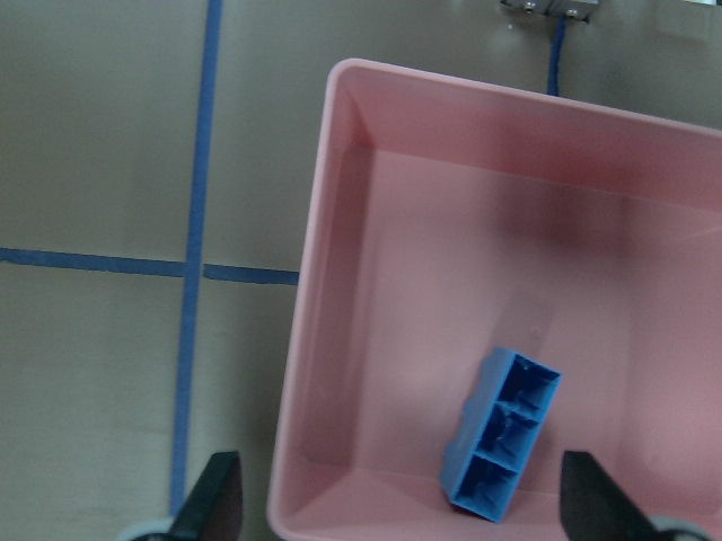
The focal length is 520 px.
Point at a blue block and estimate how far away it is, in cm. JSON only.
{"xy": [504, 411], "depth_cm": 31.8}
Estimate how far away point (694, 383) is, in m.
0.37
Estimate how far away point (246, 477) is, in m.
0.35
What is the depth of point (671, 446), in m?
0.37
